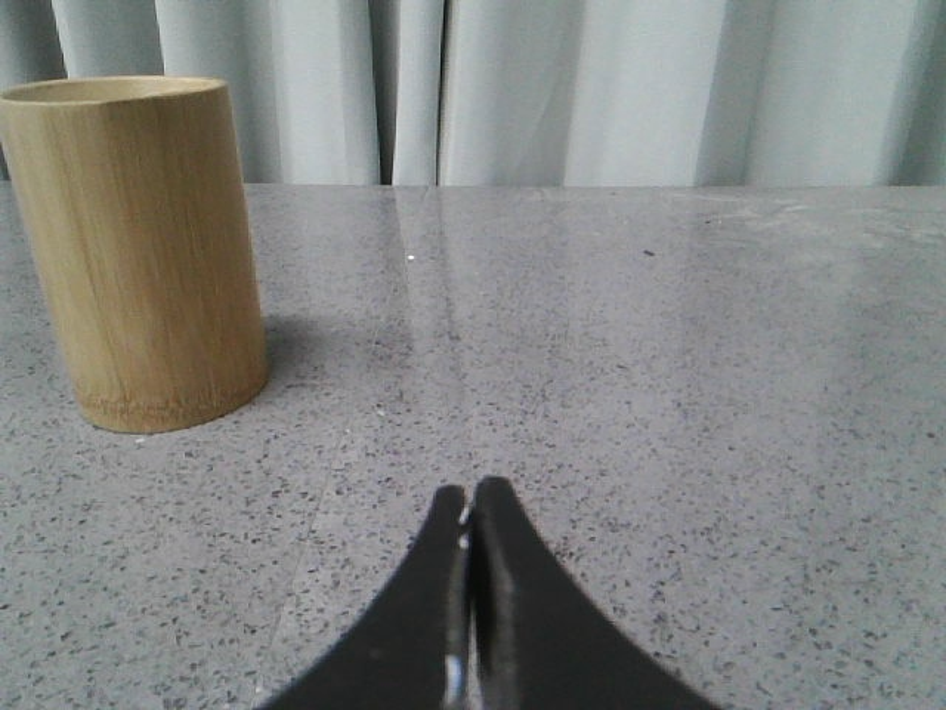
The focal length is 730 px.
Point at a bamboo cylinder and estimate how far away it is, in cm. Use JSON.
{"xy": [138, 249], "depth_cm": 25.8}
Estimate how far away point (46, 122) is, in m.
0.238
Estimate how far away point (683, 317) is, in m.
0.398
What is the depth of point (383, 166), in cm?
68.6
